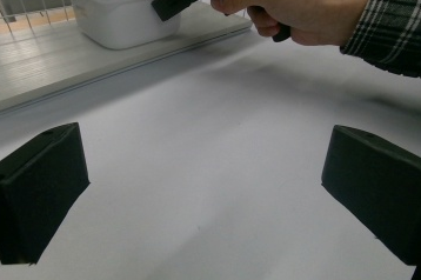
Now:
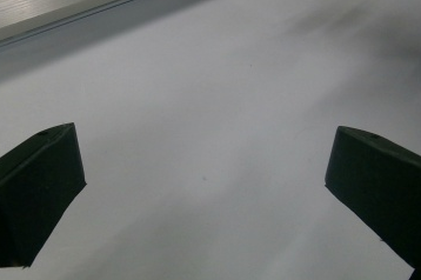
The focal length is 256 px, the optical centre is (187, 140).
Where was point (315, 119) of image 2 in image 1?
[298, 172]
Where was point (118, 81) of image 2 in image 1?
[122, 139]
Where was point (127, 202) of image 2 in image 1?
[128, 251]
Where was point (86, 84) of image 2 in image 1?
[93, 141]
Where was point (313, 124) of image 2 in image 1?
[296, 176]
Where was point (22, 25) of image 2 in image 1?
[40, 90]
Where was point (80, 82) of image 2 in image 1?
[88, 140]
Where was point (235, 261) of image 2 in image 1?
out of view
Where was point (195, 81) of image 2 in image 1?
[190, 139]
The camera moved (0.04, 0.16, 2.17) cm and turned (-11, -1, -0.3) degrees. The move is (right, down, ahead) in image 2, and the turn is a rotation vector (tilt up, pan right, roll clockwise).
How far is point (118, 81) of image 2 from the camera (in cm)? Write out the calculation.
Match in image 1: (122, 139)
Lens distortion: small
With the camera's turn undone = (122, 139) rotated by (11, 1, 0.3) degrees = (126, 89)
Parallax in x = 126 - 118 = 8 px, too small to triangulate
Depth by eye ≈ 19.5 cm
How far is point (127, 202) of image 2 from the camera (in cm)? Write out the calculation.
Match in image 1: (128, 251)
Lens distortion: small
With the camera's turn undone = (128, 251) rotated by (11, 1, 0.3) degrees = (136, 196)
Parallax in x = 136 - 127 = 9 px, too small to triangulate
Depth by eye ≈ 14.0 cm
